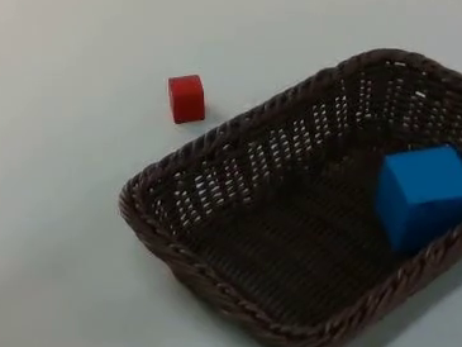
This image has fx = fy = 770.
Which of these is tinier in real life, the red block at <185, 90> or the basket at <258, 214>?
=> red block
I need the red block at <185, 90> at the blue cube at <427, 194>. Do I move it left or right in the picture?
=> right
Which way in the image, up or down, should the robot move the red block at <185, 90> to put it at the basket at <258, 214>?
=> down
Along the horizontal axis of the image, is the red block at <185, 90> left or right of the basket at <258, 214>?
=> left
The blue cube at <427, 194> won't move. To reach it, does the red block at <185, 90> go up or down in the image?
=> down
